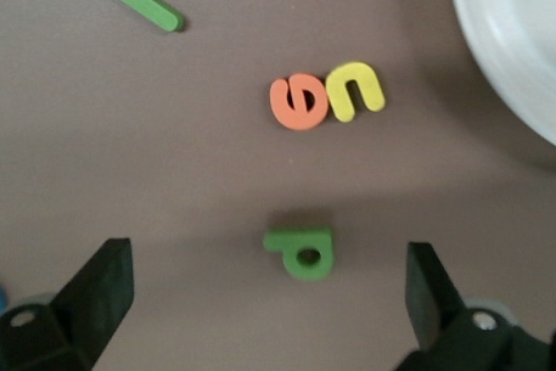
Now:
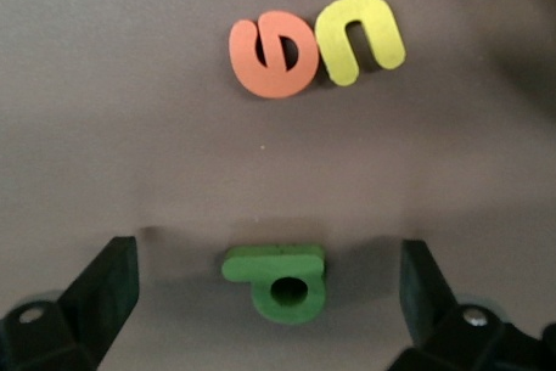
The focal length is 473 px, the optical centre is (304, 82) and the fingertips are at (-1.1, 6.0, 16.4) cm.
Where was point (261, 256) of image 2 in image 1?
[289, 233]
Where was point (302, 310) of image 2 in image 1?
[317, 271]
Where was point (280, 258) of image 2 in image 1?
[302, 235]
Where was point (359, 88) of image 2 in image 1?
[354, 122]
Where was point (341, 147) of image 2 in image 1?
[343, 161]
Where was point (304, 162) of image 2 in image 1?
[319, 171]
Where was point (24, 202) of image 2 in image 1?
[129, 197]
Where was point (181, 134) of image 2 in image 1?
[237, 153]
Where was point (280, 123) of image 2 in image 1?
[303, 145]
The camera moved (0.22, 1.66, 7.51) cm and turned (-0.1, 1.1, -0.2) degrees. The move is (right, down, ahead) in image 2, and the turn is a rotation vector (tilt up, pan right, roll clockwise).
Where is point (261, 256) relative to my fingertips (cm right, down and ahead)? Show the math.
Match in image 1: (289, 233)
Lens distortion: small
With the camera's turn undone = (289, 233) rotated by (0.1, -1.1, 0.2) degrees = (279, 232)
Parallax in y = 232 − 256 = -24 px
Pixels from centre = 232 − 82 = 150 px
Depth = (focal length × move down − pixels from centre × move ahead) / parallax = (473 × 1.66 − 150 × 7.51) / (-24) = (785.18 − 1126.5) / (-24) = -341.32 / (-24) = 14.2 cm
Right of the camera = (x − centre x) × depth / focal length = (261 − 304) × 14.2 / 473 = -1.3 cm
Down from the camera = (y − centre y) × depth / focal length = (256 − 82) × 14.2 / 473 = 5.2 cm
Offset = (right, down, depth) − fingertips = (-1.3, 5.2, 14.2) − (-1.1, 6.0, 16.4) = (-0.2, -0.8, -2.2) cm
Would the fingertips close on that exact spot? yes
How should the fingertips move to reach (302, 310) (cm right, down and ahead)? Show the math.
Match in image 1: (317, 271)
Lens distortion: small
With the camera's turn undone = (317, 271) rotated by (0.1, -1.1, 0.2) degrees = (307, 270)
Parallax in y = 270 − 310 = -40 px
Pixels from centre = 270 − 82 = 188 px
Depth = (focal length × move down − pixels from centre × move ahead) / parallax = (473 × 1.66 − 188 × 7.51) / (-40) = (785.18 − 1411.88) / (-40) = -626.7 / (-40) = 15.7 cm
Right of the camera = (x − centre x) × depth / focal length = (302 − 304) × 15.7 / 473 = -0.1 cm
Down from the camera = (y − centre y) × depth / focal length = (310 − 82) × 15.7 / 473 = 7.6 cm
Offset = (right, down, depth) − fingertips = (-0.1, 7.6, 15.7) − (-1.1, 6.0, 16.4) = (1.0, 1.6, -0.7) cm
Would the fingertips close on that exact spot? maybe
